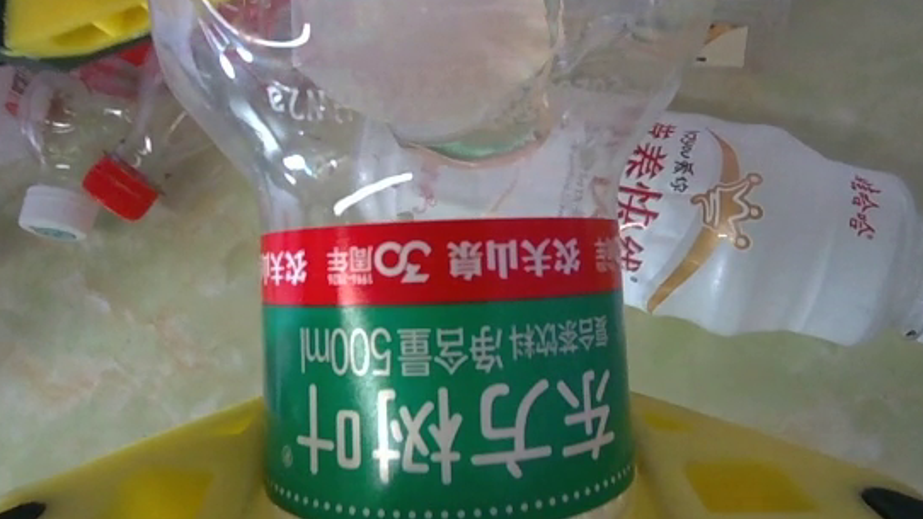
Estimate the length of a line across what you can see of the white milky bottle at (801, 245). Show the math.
True size ≈ 5.4 cm
Edges: (794, 332), (810, 149)
Apparent size = √((810 - 794)² + (332 - 149)²) = 184 px
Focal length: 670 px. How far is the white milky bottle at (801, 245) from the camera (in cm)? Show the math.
Distance from the camera = focal length × true size / apparent size = 670 × 5.4 / 184 = 19.7 cm
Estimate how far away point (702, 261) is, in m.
0.183
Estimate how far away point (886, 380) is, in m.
0.212
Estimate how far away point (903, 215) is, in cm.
18.0
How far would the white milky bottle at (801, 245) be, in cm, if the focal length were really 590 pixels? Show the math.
Distance from the camera = focal length × true size / apparent size = 590 × 5.4 / 184 = 17.3 cm
